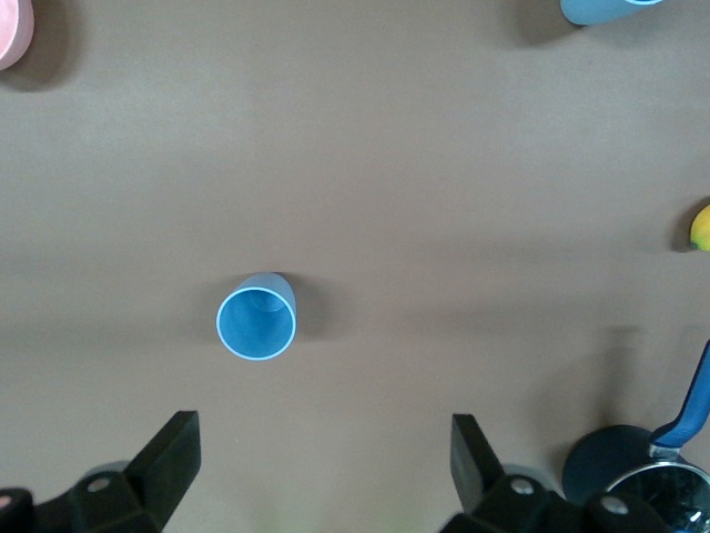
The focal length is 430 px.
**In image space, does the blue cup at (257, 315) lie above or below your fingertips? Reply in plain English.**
In the image, the blue cup at (257, 315) is above the fingertips.

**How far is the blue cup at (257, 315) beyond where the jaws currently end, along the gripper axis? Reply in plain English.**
About 352 millimetres.

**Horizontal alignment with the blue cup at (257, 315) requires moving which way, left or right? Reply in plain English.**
Left, no doubt.

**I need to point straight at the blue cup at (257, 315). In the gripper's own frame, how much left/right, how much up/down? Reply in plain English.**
Move the gripper 106 millimetres left and 38 millimetres down.

